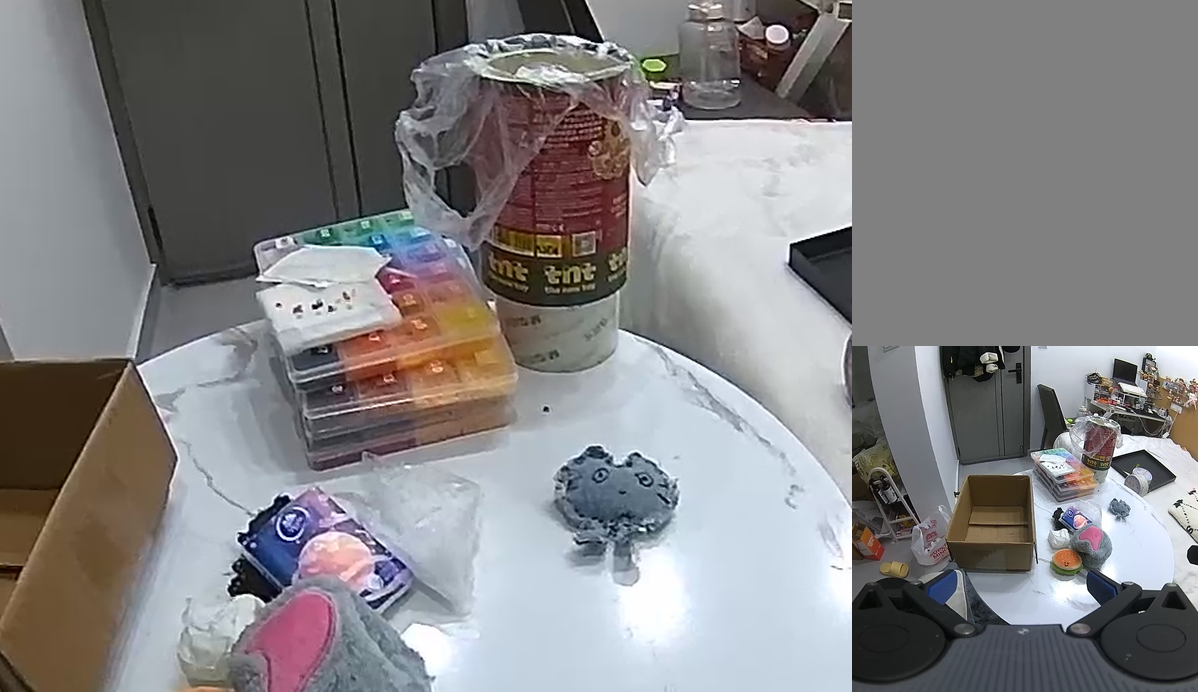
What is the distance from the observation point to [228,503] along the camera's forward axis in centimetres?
53.7

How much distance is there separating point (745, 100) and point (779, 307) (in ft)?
2.632

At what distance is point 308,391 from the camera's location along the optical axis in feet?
1.789

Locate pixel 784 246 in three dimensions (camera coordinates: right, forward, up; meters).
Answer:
(0.500, 1.235, 0.155)

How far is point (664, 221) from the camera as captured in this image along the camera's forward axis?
4.279 feet

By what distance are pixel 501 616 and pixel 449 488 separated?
0.077m

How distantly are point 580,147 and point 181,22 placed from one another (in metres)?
1.608

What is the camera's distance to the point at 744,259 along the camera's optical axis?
1.211 m

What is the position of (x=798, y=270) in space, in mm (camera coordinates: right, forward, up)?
(498, 1176, 117)

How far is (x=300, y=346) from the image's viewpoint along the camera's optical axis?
547mm

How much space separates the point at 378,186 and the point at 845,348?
1334 millimetres

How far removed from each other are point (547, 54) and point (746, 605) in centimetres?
34.2

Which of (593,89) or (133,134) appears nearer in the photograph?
(593,89)

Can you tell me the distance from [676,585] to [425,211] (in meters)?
0.270

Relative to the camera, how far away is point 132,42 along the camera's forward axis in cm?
189.3

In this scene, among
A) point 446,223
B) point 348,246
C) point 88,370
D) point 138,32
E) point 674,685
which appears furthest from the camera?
point 138,32

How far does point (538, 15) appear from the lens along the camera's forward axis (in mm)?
1757

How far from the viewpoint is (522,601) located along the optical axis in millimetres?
455

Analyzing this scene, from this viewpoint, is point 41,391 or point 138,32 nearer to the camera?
point 41,391

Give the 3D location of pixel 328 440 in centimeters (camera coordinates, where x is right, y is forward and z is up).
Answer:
(-5.8, 54.5, -5.5)

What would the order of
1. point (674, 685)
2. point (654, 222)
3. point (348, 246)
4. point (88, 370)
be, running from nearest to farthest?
point (674, 685), point (88, 370), point (348, 246), point (654, 222)

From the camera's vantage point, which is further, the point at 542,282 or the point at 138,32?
the point at 138,32

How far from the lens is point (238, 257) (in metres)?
2.225
